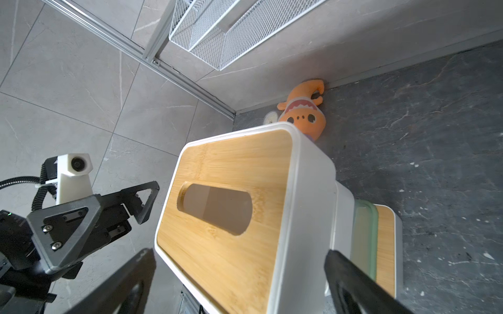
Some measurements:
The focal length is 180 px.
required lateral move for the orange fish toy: Right.
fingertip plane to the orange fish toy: 0.392 meters.
